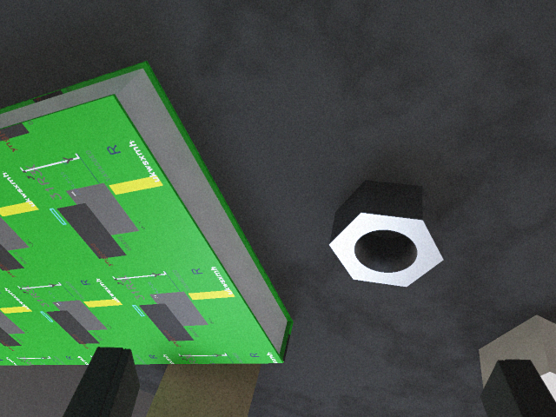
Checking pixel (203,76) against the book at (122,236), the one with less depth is pixel (203,76).
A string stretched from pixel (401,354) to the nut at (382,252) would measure 0.077 metres.
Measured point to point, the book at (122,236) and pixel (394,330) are 0.124 metres apart.
